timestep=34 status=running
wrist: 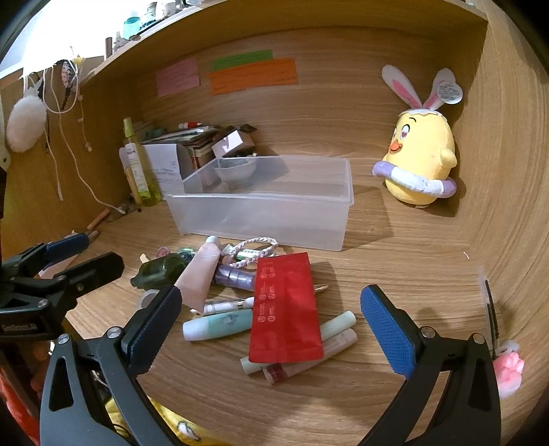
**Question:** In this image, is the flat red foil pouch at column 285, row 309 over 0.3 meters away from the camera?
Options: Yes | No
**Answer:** No

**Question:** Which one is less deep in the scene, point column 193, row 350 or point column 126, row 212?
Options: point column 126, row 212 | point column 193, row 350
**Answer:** point column 193, row 350

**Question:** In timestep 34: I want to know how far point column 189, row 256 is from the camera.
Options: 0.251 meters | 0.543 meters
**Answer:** 0.251 meters

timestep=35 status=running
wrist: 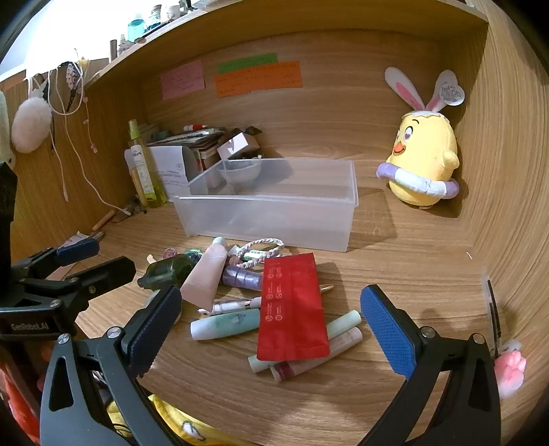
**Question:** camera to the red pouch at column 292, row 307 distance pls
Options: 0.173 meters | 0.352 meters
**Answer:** 0.173 meters

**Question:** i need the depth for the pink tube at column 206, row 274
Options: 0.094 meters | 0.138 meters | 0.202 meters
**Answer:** 0.202 meters

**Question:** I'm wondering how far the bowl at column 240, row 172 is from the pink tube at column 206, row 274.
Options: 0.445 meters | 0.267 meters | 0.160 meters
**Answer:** 0.267 meters

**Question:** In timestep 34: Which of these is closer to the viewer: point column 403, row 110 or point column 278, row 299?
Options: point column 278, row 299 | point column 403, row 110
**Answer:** point column 278, row 299

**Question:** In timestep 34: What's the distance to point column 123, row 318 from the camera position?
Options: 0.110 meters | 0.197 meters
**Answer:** 0.197 meters

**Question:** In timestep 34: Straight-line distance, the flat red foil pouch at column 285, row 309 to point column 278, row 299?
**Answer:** 0.013 meters

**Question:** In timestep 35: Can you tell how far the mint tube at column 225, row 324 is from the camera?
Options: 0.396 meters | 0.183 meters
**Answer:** 0.183 meters

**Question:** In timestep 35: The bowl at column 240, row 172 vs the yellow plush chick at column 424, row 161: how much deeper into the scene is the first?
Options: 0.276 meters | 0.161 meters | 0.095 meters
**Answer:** 0.161 meters

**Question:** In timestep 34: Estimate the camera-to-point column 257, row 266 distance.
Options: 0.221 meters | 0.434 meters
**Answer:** 0.221 meters

